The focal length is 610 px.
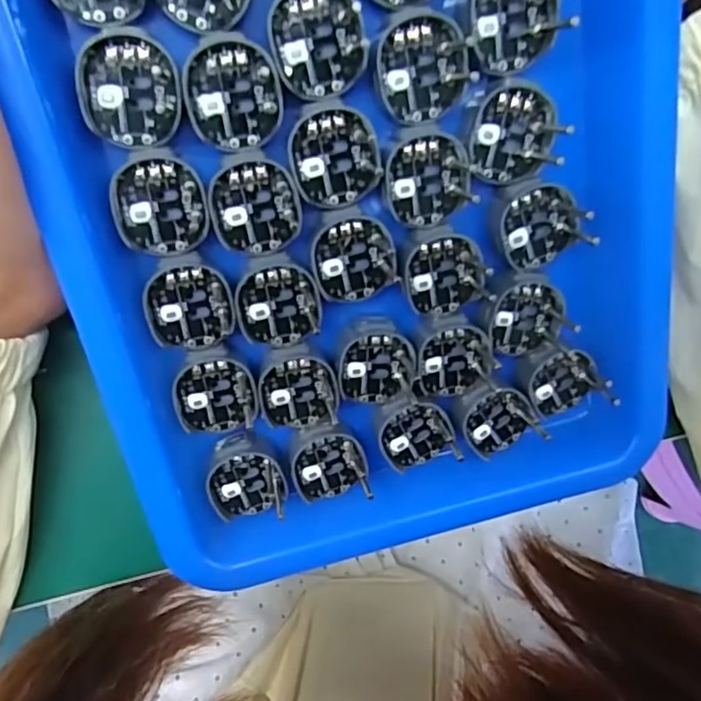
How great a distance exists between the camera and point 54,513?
0.694 ft

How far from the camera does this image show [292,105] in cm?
17.0

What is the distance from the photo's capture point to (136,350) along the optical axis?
172mm

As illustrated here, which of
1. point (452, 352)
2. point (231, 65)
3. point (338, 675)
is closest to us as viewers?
point (231, 65)

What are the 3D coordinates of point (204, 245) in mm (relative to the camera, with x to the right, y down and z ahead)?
(-43, -30, 177)

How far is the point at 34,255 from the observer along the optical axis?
0.16 meters

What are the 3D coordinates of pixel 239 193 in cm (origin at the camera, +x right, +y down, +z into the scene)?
(-3.2, -4.5, 17.4)

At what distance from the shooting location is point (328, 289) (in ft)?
0.61

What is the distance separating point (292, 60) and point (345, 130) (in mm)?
23

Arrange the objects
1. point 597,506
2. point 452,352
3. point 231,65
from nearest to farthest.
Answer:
point 231,65
point 452,352
point 597,506

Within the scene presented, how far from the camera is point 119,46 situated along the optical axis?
0.512 feet

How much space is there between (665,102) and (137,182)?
0.15m

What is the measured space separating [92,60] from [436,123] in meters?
0.09

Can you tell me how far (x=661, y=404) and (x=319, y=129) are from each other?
0.15m

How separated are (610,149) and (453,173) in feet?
0.16

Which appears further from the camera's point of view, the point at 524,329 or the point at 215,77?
the point at 524,329

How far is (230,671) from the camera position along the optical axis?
0.33 m

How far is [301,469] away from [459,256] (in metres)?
0.09

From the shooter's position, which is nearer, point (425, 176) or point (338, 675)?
point (425, 176)

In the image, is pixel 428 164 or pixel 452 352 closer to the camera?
pixel 428 164

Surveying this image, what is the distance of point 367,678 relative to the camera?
0.33m

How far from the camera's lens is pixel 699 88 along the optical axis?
0.582 ft

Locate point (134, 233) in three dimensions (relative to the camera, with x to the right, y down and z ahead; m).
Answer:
(-0.061, -0.033, 0.172)
